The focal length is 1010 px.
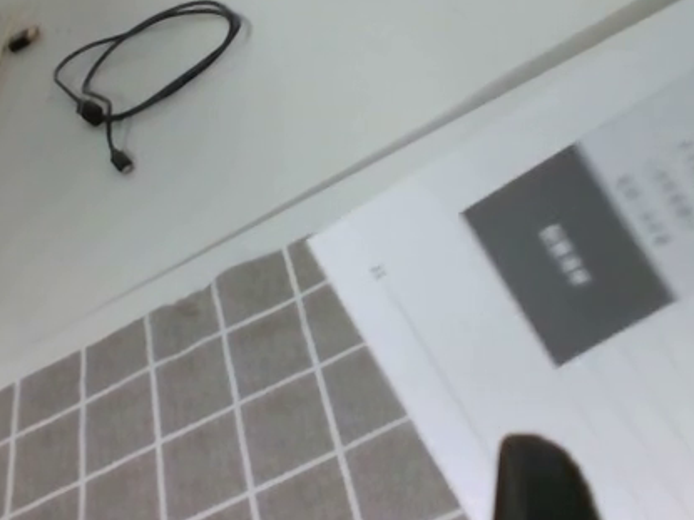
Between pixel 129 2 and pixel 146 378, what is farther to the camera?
pixel 129 2

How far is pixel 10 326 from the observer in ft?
1.912

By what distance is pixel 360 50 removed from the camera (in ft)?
1.987

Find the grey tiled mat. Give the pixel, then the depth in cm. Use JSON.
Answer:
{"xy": [186, 463], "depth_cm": 45.0}

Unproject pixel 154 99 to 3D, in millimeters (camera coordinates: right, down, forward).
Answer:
(-130, -109, 680)

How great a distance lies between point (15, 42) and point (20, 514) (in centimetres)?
52.6

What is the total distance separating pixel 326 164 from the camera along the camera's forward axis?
54.3cm

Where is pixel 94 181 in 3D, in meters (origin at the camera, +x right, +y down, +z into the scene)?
(-0.165, -0.051, 0.652)

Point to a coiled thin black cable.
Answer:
(142, 72)

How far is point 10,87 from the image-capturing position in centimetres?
81.8

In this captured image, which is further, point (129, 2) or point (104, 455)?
point (129, 2)

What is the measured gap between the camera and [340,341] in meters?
0.444

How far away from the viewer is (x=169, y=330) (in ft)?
1.694

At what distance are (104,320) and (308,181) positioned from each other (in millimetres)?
135

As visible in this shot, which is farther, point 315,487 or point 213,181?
point 213,181

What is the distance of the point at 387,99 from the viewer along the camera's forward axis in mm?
559

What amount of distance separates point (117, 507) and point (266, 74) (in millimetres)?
302

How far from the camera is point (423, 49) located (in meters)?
0.574

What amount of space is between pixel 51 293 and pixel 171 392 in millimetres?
142
